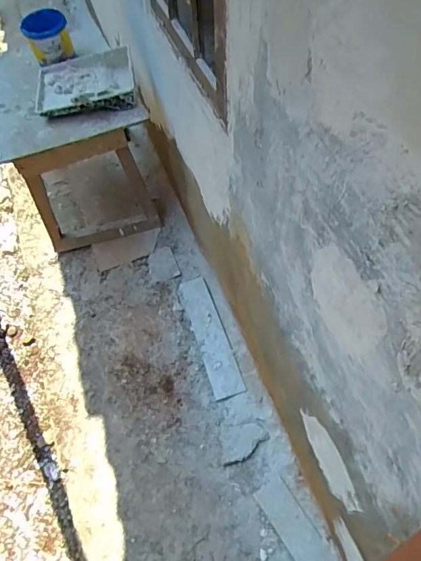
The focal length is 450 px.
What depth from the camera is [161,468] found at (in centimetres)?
143.0

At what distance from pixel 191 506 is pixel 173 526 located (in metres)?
0.08

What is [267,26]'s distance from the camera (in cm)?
69.2

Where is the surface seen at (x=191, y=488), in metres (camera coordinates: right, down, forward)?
(-0.060, 0.652, 1.397)

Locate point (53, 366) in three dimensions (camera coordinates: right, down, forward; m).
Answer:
(-0.582, 0.319, 1.652)

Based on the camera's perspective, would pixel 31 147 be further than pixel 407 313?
Yes

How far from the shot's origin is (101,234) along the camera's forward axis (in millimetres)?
1886

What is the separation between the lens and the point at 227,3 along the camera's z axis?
828 millimetres

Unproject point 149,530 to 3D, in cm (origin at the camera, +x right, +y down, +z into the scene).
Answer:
(-18.5, 75.5, 134.8)

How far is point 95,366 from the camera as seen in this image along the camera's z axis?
1.63m

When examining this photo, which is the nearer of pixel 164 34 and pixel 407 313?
pixel 407 313

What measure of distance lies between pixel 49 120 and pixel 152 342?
0.88 meters

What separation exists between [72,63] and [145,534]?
1.63 meters

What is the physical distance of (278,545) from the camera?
4.233 feet

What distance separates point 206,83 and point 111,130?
0.52 metres

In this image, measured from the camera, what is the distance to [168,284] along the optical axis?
1.77 m

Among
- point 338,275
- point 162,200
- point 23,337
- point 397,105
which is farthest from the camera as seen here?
point 162,200

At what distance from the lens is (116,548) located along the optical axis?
1.32 meters

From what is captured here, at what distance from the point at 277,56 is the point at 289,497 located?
1207 millimetres

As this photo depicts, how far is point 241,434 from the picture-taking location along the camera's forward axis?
1456 millimetres

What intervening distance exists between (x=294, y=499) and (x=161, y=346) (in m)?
0.67

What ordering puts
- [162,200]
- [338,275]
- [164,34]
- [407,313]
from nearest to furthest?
1. [407,313]
2. [338,275]
3. [164,34]
4. [162,200]

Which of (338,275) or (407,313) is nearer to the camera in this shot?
(407,313)
